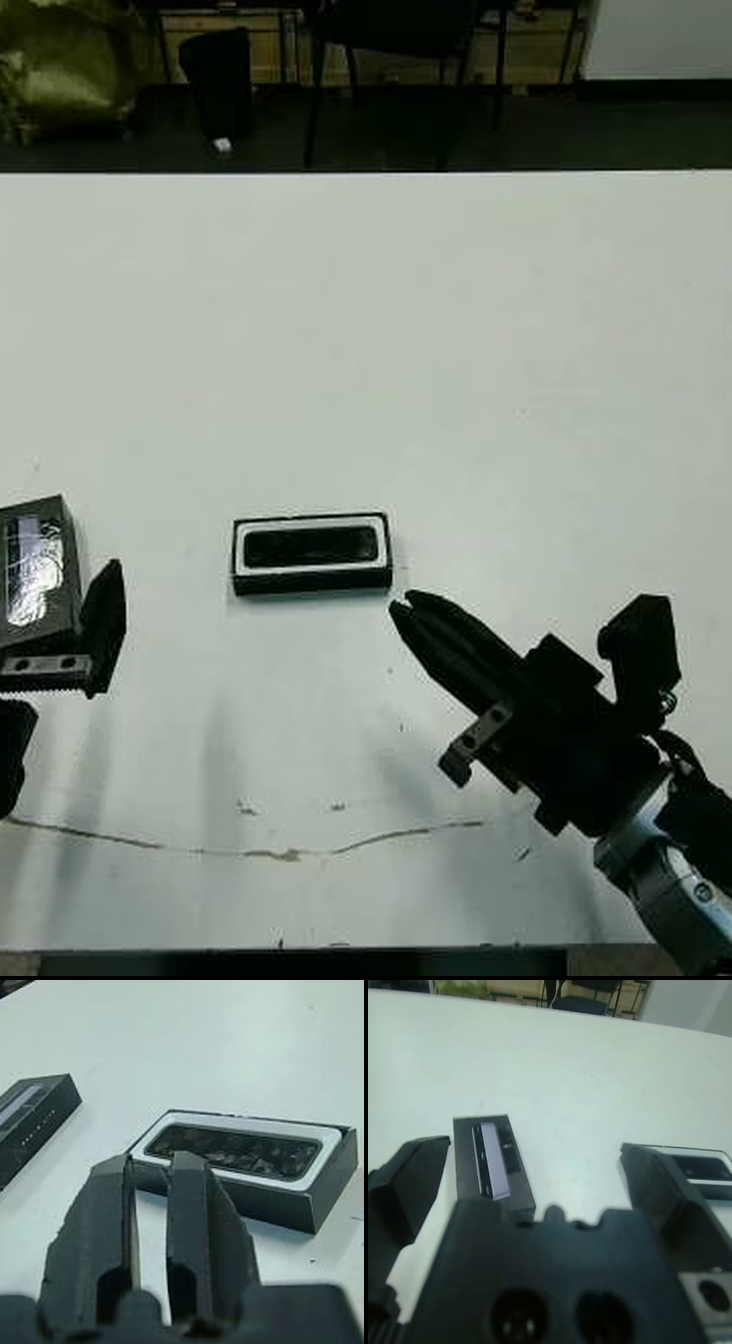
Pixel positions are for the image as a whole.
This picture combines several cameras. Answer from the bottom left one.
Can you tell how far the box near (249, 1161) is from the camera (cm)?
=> 21.2 centimetres, roughly.
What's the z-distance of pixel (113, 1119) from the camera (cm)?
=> Close to 33.0 centimetres.
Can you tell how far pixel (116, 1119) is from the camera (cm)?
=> Somewhere near 32.8 centimetres.
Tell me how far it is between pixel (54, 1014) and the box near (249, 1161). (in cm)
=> 49.3 centimetres
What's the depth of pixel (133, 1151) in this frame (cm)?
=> The depth is 24.5 centimetres.
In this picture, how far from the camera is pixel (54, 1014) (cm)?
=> Around 61.9 centimetres.
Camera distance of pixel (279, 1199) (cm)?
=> Estimated at 19.4 centimetres.
